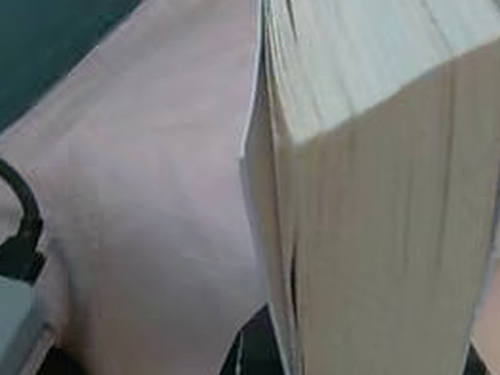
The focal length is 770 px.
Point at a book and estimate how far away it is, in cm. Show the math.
Pixel: (391, 89)
Endpoints: (259, 246), (489, 259)
Size in the image = sqrt((489 - 259)^2 + (259 - 246)^2) = 230 px
Actual size ≈ 1.8 cm
Distance = focal length * actual size / size in the image = 770 * 1.8 / 230 = 6.0 cm
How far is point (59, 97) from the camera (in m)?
0.460
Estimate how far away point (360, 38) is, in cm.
6.2
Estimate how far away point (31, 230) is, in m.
0.316
